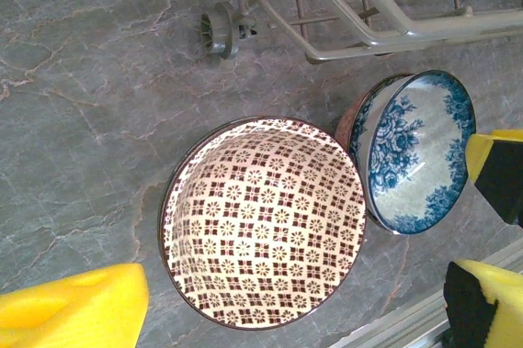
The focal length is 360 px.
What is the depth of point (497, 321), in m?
0.071
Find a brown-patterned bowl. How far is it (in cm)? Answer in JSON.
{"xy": [262, 224], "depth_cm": 24.4}
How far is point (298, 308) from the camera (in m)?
0.206
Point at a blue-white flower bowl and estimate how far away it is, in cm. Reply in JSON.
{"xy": [418, 151], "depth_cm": 29.5}
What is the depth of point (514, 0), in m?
0.419
